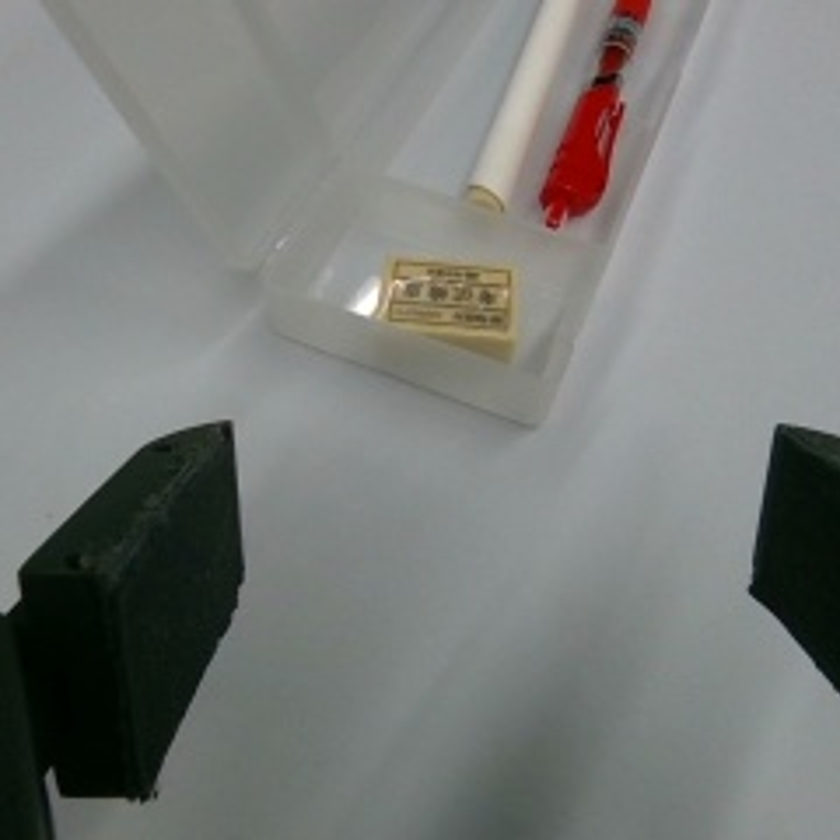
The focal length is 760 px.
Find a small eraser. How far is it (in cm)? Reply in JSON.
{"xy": [446, 299], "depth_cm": 17.8}
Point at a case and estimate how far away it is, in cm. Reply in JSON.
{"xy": [278, 169], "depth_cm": 18.3}
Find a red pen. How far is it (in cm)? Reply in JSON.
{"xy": [575, 183], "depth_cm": 20.6}
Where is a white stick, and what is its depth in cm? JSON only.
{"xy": [498, 166], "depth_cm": 20.6}
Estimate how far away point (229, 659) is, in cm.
15.0
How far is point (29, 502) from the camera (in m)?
0.17
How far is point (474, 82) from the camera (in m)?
0.24
